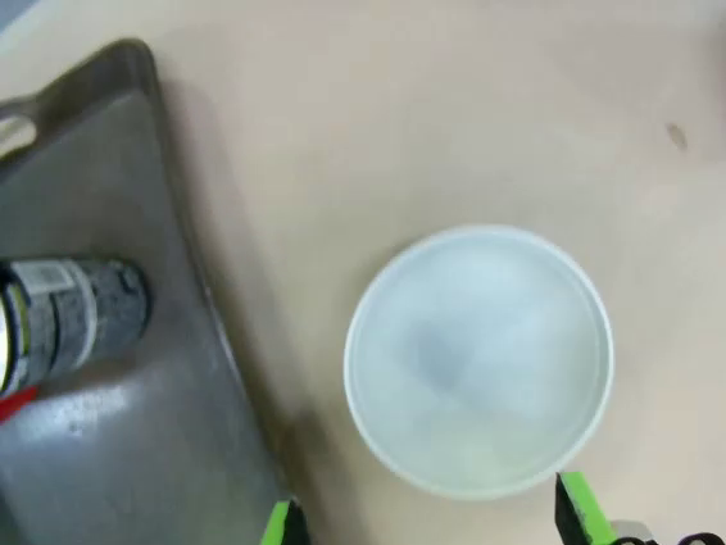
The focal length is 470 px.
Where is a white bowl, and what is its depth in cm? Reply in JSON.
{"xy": [477, 358], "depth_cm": 23.3}
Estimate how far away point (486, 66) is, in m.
0.214
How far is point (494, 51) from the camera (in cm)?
21.3
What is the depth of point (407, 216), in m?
0.225
